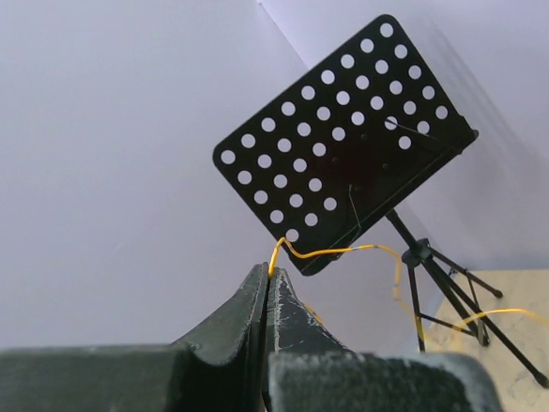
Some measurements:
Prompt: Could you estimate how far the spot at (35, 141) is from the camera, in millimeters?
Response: 642

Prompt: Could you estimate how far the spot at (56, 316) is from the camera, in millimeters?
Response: 618

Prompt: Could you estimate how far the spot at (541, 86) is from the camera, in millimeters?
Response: 629

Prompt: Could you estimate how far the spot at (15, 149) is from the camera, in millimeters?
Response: 627

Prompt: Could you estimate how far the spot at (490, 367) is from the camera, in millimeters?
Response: 727

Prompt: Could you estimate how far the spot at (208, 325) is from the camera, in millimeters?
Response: 88

